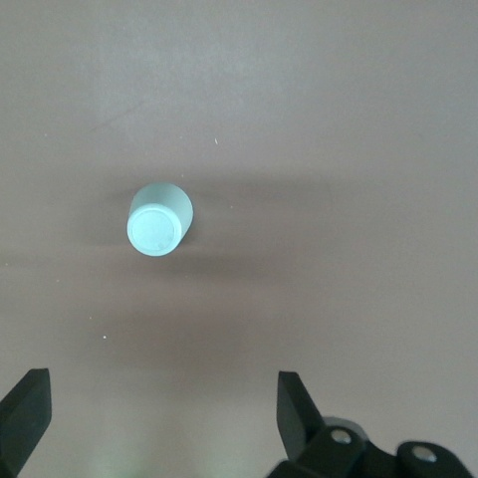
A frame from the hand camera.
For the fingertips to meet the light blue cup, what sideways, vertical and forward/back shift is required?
2cm to the left, then 6cm up, then 23cm forward

